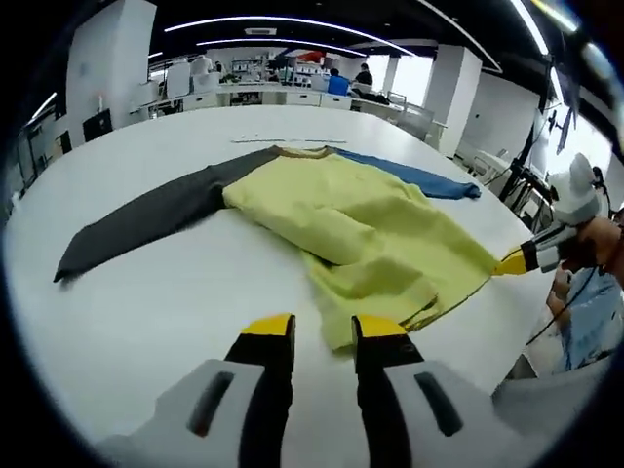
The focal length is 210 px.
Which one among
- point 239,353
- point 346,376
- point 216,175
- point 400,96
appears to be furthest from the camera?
point 400,96

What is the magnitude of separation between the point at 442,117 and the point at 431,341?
14.949ft

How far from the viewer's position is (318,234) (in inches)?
7.31

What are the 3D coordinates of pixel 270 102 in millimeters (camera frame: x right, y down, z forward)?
(-1089, -2711, 3739)

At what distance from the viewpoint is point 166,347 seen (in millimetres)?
103

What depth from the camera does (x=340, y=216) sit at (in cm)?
19.8

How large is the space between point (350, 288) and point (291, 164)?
25.2 cm

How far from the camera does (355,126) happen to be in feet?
2.272

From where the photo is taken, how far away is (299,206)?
0.212 meters

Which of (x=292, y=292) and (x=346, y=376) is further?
(x=292, y=292)

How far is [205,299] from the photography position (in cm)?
14.3

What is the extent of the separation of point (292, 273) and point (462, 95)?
187.89 inches

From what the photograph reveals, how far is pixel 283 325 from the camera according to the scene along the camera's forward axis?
9.4 cm

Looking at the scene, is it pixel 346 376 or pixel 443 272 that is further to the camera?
pixel 443 272

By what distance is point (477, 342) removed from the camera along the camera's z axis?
137mm

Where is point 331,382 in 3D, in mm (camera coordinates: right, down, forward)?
(7, 106, 112)

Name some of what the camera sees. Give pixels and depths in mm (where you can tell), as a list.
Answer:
- seated person (595, 323)
- round white table (146, 323)
- blue sleeve (419, 177): 406 mm
- dark grey sleeve (146, 218): 193 mm

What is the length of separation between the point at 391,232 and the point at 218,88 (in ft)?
8.385
